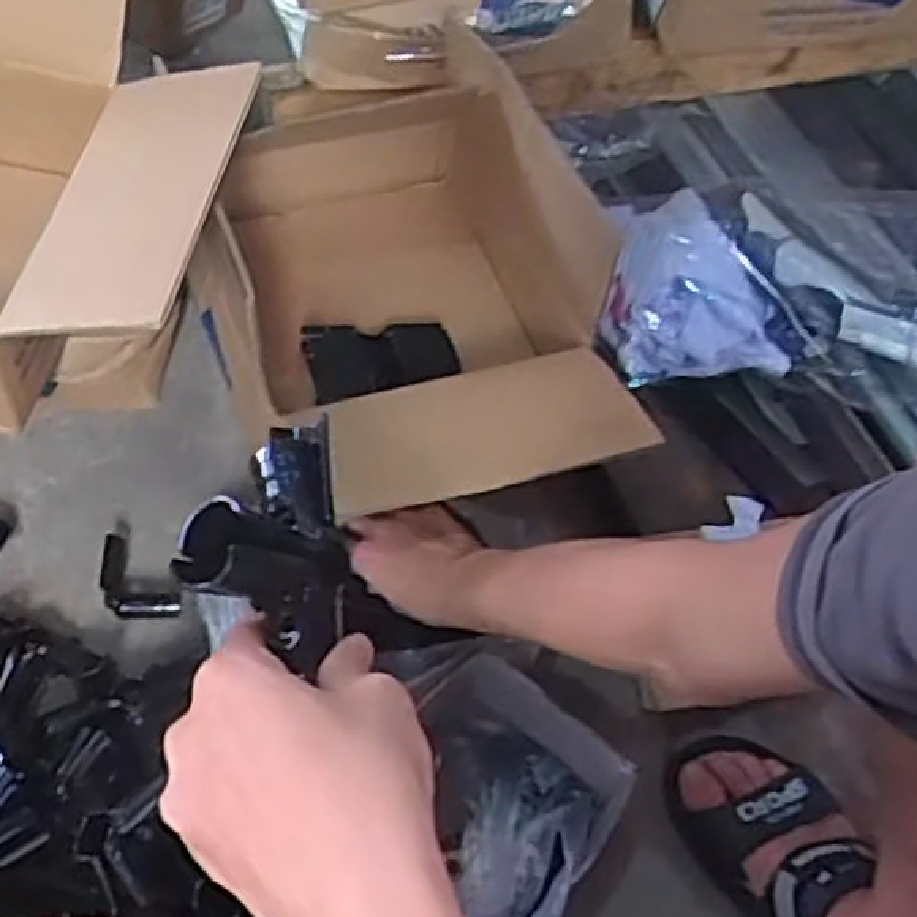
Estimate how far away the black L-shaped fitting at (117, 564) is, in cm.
89.7
